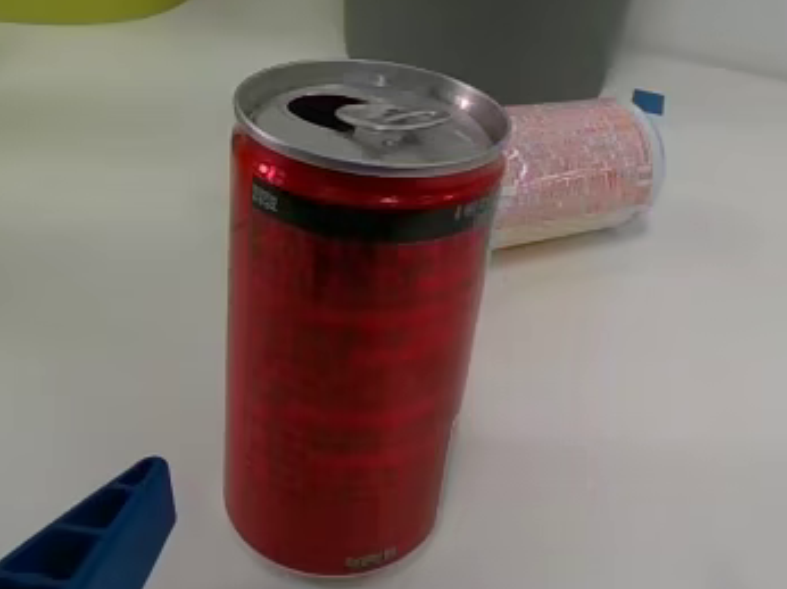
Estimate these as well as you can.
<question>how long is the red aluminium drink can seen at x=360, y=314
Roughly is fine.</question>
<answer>Approx. 11 cm</answer>
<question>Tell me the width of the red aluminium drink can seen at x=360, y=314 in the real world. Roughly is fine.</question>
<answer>Approx. 5 cm</answer>
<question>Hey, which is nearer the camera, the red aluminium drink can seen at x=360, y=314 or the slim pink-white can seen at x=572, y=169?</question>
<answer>The red aluminium drink can</answer>
